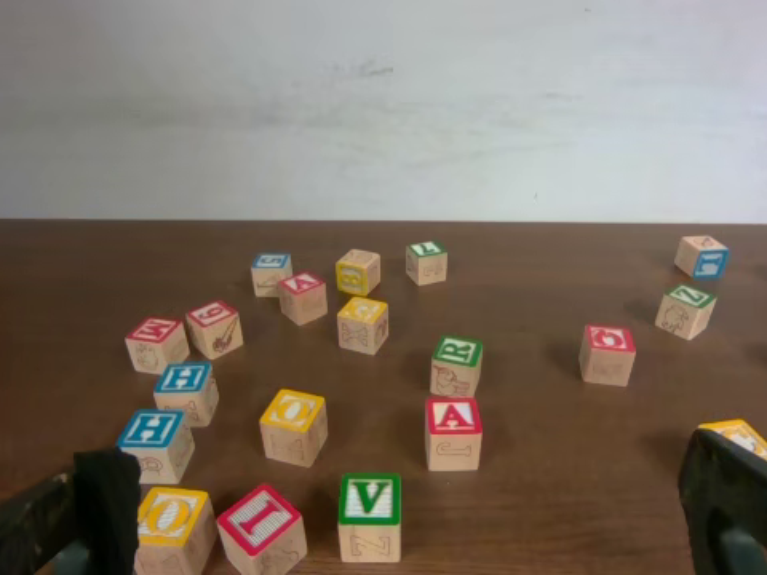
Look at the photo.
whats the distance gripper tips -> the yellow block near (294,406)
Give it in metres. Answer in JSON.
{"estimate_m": 0.227}
